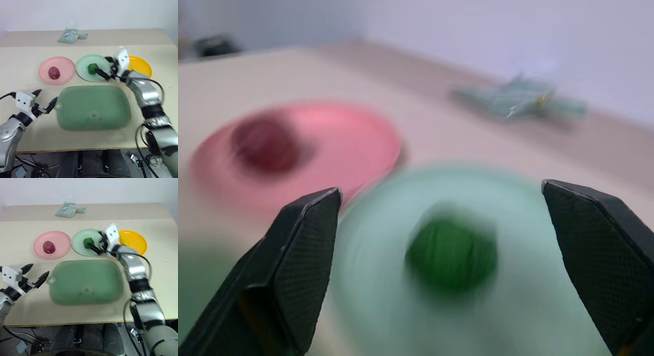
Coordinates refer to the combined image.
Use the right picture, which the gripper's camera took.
Where along the depth axis is the vegetable at (452, 254), counting from the camera (cm)?
Answer: 18.2
Where along the depth axis is the point at (287, 262), counting from the camera (cm)?
Answer: 6.2
Where along the depth axis is the point at (476, 197), counting from the camera (cm)?
Answer: 25.8
Where along the depth axis is the point at (557, 195), counting from the camera (cm)?
Answer: 9.2
